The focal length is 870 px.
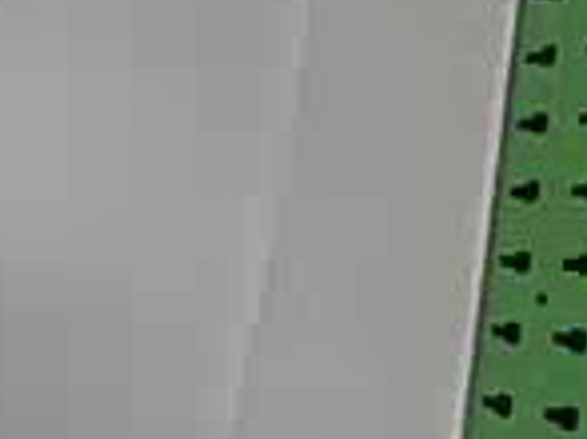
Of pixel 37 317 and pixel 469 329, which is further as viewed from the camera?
pixel 469 329

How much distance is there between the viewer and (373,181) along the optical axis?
553 millimetres

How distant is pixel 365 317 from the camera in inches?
21.55

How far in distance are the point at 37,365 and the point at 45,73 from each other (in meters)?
0.139

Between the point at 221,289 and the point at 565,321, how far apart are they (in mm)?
240

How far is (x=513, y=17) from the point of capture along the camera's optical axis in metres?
0.655

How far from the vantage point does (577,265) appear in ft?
1.921

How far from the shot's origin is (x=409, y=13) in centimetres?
57.5

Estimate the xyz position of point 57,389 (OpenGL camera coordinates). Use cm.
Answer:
(-11.4, -8.2, -41.3)

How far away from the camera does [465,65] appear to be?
1.990 feet

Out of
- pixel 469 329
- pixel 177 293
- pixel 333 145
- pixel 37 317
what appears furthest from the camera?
pixel 469 329

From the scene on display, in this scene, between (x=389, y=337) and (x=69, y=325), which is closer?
(x=69, y=325)

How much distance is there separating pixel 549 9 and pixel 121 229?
375mm

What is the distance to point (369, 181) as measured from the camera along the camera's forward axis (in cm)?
55.1

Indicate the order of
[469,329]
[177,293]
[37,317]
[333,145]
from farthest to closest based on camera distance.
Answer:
[469,329] → [333,145] → [177,293] → [37,317]

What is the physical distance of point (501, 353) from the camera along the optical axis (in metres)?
0.601

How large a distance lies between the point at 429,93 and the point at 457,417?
22.6 cm

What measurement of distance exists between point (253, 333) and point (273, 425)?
5.6 centimetres

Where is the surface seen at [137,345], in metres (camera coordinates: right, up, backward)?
(-0.080, -0.065, -0.442)

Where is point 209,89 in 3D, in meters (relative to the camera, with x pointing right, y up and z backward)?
(-0.046, 0.071, -0.472)

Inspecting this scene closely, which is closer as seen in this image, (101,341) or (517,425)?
(101,341)

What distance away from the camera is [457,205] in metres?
0.605

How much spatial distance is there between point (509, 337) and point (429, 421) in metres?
0.087
